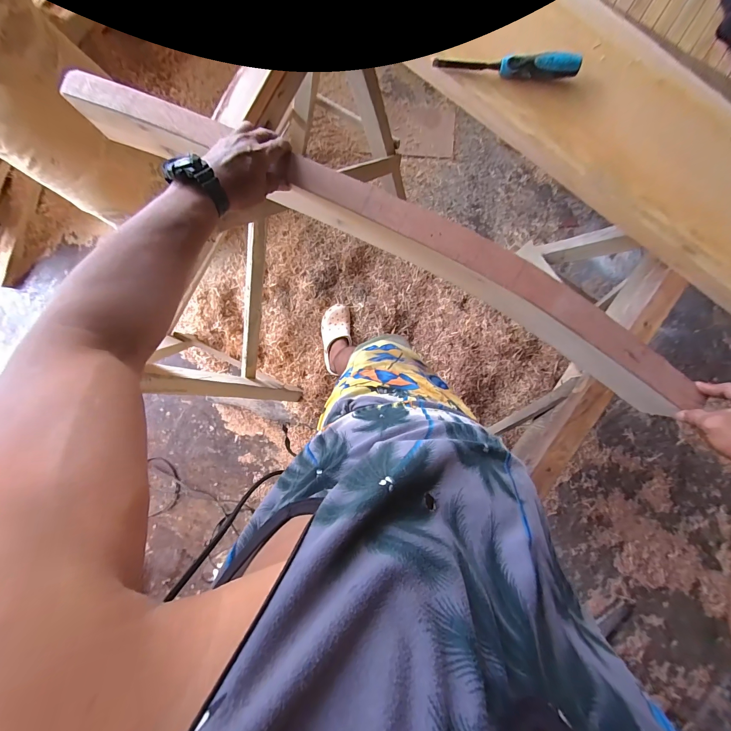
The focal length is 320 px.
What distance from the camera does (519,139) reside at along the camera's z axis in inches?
22.30

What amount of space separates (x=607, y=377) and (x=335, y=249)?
1.159m

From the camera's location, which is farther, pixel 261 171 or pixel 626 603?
pixel 626 603

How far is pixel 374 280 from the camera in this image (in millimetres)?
1443

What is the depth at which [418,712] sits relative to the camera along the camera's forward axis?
11.0cm

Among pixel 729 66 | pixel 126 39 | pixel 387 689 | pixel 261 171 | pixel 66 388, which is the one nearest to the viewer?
pixel 387 689

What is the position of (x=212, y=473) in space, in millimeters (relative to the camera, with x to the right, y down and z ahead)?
(-715, 503, 1492)

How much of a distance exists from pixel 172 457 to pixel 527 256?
5.482 feet

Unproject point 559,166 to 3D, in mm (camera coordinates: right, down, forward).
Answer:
(347, -356, 572)

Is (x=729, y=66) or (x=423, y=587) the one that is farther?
(x=729, y=66)

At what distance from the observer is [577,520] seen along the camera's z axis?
5.023ft

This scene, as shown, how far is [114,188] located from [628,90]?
4.712 feet

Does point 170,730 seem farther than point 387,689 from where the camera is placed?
No

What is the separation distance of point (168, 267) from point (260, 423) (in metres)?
1.232

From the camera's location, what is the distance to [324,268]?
141.7 cm

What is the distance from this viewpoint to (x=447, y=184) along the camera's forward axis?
1.499 meters

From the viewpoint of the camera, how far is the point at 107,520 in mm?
134

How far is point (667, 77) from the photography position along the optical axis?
0.555m

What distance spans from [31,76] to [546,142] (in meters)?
1.264

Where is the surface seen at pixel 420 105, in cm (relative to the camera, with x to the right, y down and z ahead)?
(25.1, -119.3, 146.6)

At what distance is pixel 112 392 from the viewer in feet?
0.644

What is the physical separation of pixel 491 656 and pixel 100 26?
2205 millimetres

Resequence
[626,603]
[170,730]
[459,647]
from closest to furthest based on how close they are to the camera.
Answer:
[170,730]
[459,647]
[626,603]
